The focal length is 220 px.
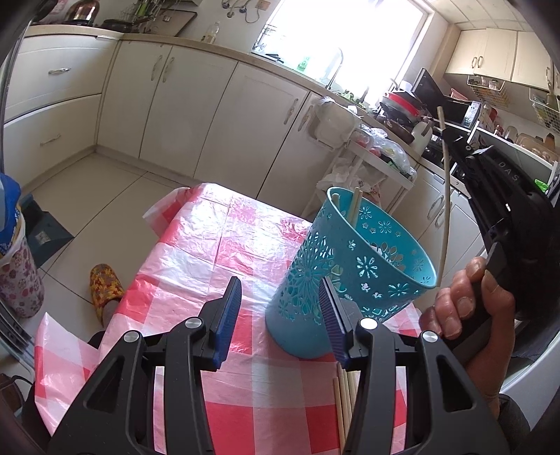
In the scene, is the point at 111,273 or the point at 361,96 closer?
the point at 111,273

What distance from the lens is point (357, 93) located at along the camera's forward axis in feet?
4.166

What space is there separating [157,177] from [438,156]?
1.727m

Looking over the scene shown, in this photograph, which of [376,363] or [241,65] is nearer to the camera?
[376,363]

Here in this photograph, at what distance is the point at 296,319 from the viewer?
19.1cm

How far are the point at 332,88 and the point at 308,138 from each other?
2.028 ft

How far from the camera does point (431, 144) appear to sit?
3.797ft

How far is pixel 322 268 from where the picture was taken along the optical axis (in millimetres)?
164

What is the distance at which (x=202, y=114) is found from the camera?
908 mm

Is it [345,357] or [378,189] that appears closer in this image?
[345,357]

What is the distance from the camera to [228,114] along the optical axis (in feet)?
3.013

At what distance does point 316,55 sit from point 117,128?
1.407 metres

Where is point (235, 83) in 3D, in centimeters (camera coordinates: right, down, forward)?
(-20.2, -67.4, 83.1)

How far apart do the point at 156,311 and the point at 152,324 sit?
1.6 cm

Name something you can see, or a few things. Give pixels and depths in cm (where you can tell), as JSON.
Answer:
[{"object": "patterned slipper", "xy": [103, 287], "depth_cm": 42.7}, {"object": "flowered bin", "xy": [18, 266]}, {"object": "red-and-white checked tablecloth", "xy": [217, 252], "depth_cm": 28.4}, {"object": "turquoise cut-out utensil holder", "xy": [354, 280], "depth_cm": 14.3}]

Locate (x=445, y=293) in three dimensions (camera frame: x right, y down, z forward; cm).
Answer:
(13.6, 5.4, 13.1)

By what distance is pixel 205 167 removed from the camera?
42.36 inches

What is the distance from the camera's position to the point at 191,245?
27.0cm
